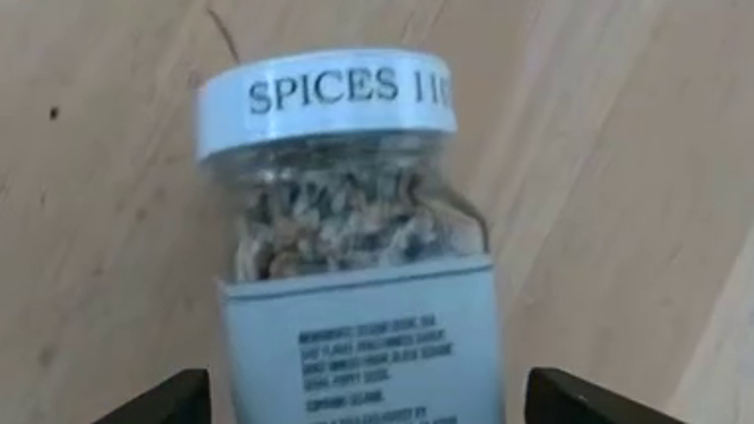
- Between the spice jar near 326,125 and the white label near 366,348, which sits farther from the robot's fingertips?
- The spice jar.
- Could you work out how the spice jar near 326,125 must move to reach the white cap near 348,89, in terms of the camera's left/right, up/down and forward/back?
- 0.3cm right, 0.5cm up, 0.1cm forward.
